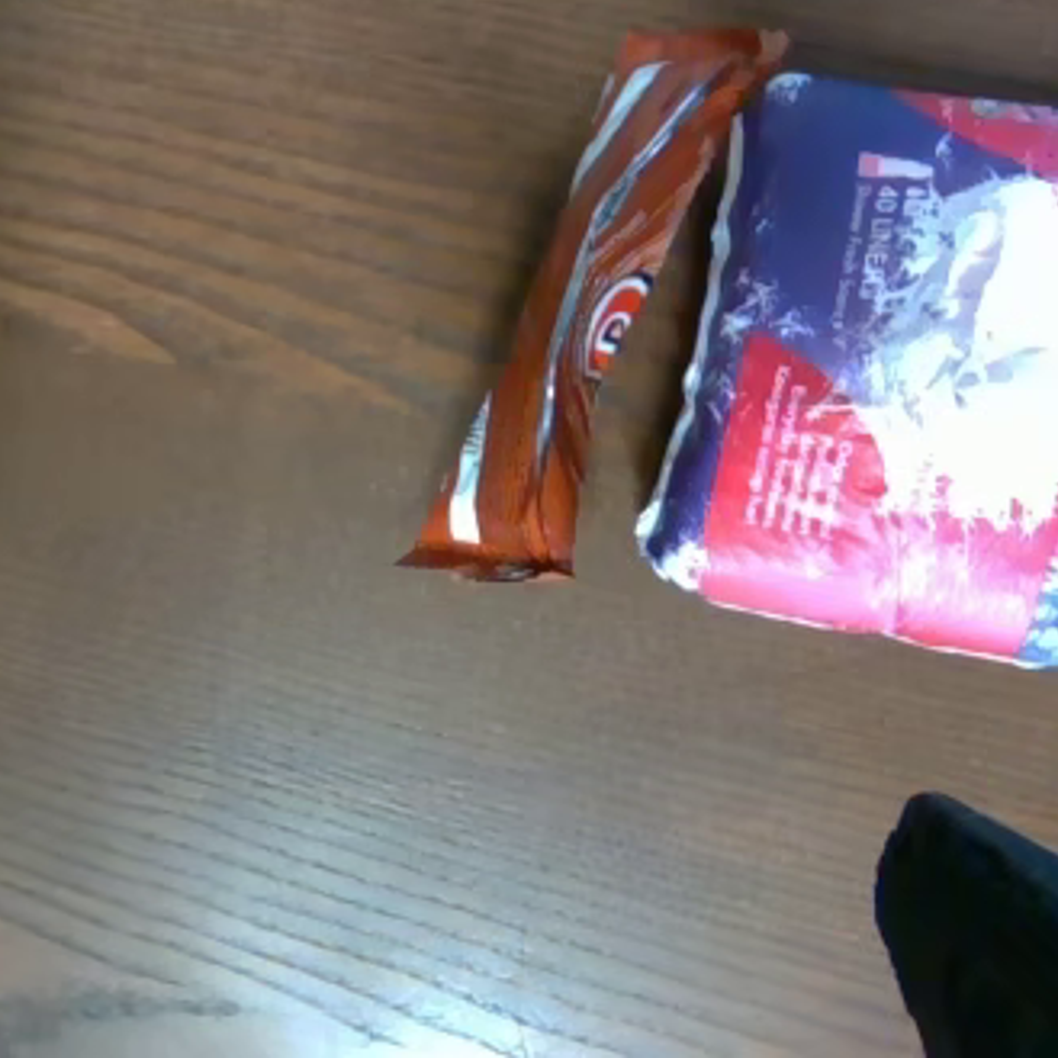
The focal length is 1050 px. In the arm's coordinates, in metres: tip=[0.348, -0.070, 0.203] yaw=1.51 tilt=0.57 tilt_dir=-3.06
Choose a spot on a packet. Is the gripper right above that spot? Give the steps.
Packet: at (503, 525)
Where the gripper would land: (437, 678)
Offset right in the image ~ 0.017 m
Offset up in the image ~ 0.042 m
Image right, in the arm's axes = (cos(yaw), sin(yaw)) = (cos(1.51), sin(1.51)) = (0.061, 0.998)
Image up, in the arm's axes = (-sin(yaw), cos(yaw)) = (-0.998, 0.061)
Move = offset right * image right + offset up * image up = 0.017 * (0.061, 0.998) + 0.042 * (-0.998, 0.061) = (-0.041, 0.020) m
Target = tip + move = (0.348, -0.070) + (-0.041, 0.020) = (0.307, -0.050) m
Distance to move = sqrt((-0.041)**2 + 0.020**2) = 0.046 m
Lined up (within 0.02 m)? 0.046 >= 0.02, so no
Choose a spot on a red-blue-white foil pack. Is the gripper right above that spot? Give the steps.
Red-blue-white foil pack: at (943, 483)
Where the gripper would land: (437, 678)
Offset right in the image ~ 0.118 m
Offset up in the image ~ 0.050 m
Image right, in the arm's axes = (cos(yaw), sin(yaw)) = (cos(1.51), sin(1.51)) = (0.061, 0.998)
Image up, in the arm's axes = (-sin(yaw), cos(yaw)) = (-0.998, 0.061)
Move = offset right * image right + offset up * image up = 0.118 * (0.061, 0.998) + 0.050 * (-0.998, 0.061) = (-0.043, 0.121) m
Target = tip + move = (0.348, -0.070) + (-0.043, 0.121) = (0.305, 0.051) m
Distance to move = sqrt((-0.043)**2 + 0.121**2) = 0.128 m
Lined up (within 0.02 m)? 0.128 >= 0.02, so no
